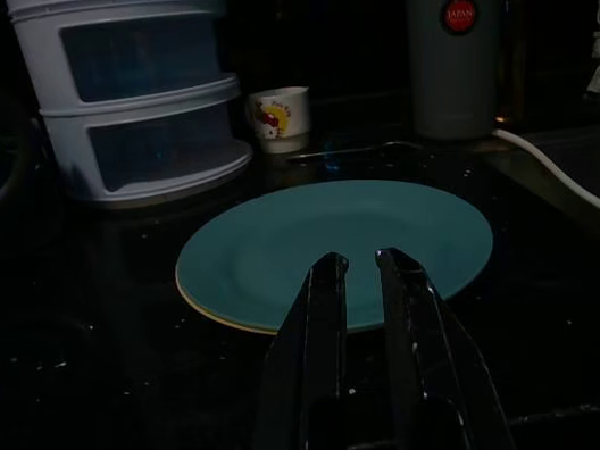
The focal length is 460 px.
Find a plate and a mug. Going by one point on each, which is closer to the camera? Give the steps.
Plate: at (243, 265), depth ≈ 33.7 cm
Mug: at (278, 115), depth ≈ 62.1 cm
Depths: 33.7 < 62.1
Closer: plate
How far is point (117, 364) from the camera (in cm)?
26.0
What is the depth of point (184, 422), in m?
0.22
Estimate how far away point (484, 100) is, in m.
0.60
